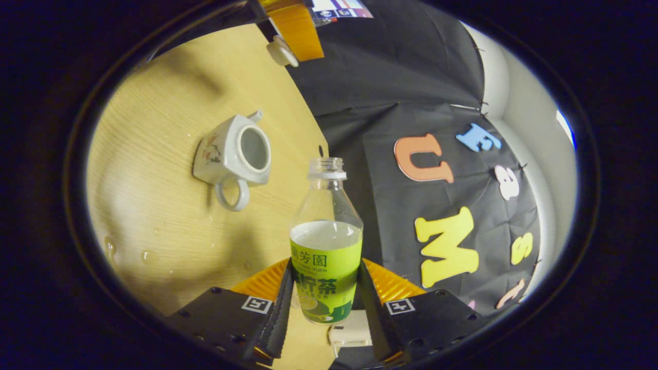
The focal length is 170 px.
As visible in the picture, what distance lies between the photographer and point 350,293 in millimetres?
115

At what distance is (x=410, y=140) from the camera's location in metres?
0.83

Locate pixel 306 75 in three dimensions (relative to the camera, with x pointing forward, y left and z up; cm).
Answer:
(73.3, 13.8, 74.8)

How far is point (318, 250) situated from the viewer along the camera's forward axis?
101mm

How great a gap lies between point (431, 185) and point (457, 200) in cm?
16.5

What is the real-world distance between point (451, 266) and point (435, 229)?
0.22 metres

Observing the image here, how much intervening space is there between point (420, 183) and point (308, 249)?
0.76 m

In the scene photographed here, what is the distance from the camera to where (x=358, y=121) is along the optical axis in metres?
0.99

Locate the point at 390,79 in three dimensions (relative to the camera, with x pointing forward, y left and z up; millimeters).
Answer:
(782, -383, 792)

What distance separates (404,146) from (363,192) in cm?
39.5

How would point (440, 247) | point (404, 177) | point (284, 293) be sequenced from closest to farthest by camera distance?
point (284, 293) < point (440, 247) < point (404, 177)

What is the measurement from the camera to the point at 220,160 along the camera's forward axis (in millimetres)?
93

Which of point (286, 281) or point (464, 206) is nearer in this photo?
point (286, 281)

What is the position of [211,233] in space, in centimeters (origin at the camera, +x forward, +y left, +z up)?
(11.8, 11.0, -4.7)

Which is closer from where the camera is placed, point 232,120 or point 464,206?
point 232,120

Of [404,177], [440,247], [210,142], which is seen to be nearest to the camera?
[210,142]

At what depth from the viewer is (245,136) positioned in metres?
0.13

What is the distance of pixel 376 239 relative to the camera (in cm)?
63.3

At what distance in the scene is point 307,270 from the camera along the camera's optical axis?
4.11 inches

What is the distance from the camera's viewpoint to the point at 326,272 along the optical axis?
0.332 ft

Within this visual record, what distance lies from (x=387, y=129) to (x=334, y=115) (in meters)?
0.40

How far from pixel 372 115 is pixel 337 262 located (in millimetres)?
1116

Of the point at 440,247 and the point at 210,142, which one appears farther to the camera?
the point at 440,247
